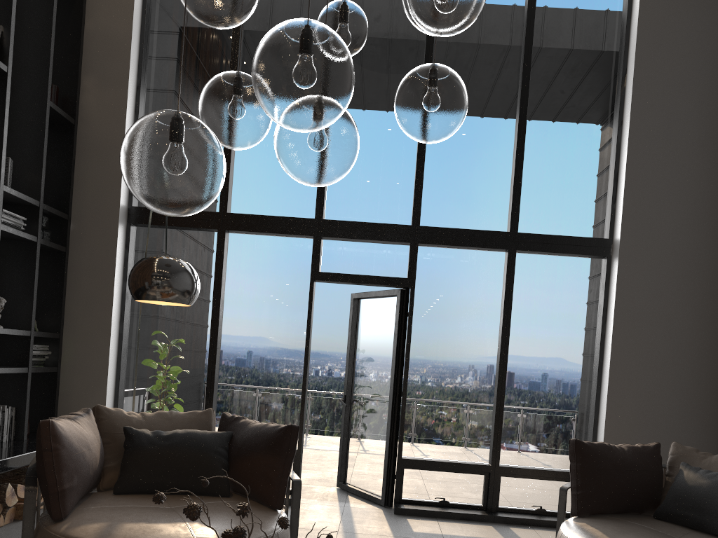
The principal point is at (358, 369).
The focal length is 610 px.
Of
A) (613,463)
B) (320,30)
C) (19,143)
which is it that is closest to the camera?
(320,30)

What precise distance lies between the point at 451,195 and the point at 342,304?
17.6 meters

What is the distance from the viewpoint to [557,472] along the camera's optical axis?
5364mm

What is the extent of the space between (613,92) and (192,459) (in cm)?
474

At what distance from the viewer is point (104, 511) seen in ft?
10.5

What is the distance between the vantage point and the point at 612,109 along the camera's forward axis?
542 cm

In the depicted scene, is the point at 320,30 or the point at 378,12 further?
the point at 378,12

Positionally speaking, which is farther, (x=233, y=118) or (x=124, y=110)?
(x=124, y=110)

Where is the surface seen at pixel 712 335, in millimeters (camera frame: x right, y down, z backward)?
(2963, -282, -5141)

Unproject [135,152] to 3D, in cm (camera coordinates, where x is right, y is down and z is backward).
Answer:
(-49, -47, -134)

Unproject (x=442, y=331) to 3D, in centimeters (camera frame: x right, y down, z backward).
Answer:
(75, -33, -549)

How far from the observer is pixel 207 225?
215 inches

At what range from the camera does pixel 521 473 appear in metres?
5.38

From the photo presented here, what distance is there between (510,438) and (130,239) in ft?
12.6

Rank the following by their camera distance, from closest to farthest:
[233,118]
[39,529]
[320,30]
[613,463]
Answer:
1. [320,30]
2. [233,118]
3. [39,529]
4. [613,463]

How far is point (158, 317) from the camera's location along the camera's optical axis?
5585mm

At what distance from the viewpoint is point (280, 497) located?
3.57 meters

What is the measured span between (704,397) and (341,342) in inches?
718

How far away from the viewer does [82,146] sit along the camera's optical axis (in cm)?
532

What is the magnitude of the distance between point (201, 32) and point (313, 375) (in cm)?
1792

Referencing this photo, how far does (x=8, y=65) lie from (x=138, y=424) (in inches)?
108

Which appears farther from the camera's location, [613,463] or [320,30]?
[613,463]

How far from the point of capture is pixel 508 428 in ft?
18.0
